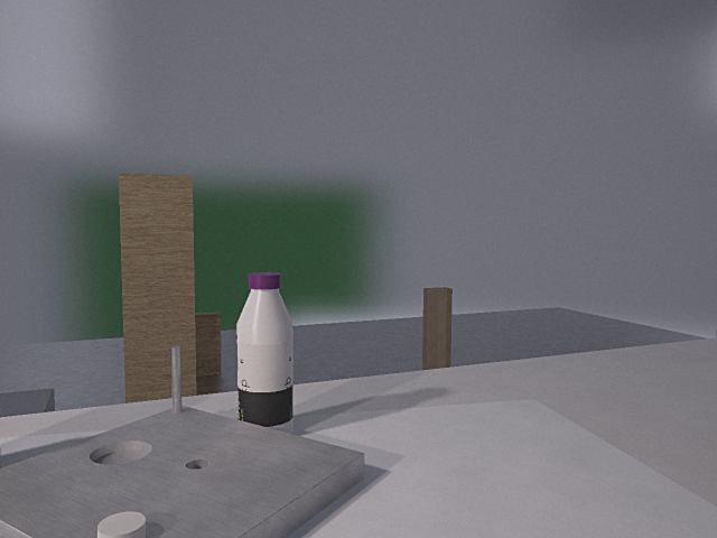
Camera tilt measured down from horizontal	5°
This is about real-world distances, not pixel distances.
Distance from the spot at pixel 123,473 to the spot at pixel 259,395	13.7 centimetres
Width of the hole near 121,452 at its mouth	4.6 centimetres
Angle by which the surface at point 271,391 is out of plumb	0°
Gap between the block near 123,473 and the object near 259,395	0.6 centimetres
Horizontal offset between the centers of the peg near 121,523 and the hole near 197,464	10.0 centimetres
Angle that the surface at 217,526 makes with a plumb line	90°
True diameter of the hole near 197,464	1.7 centimetres
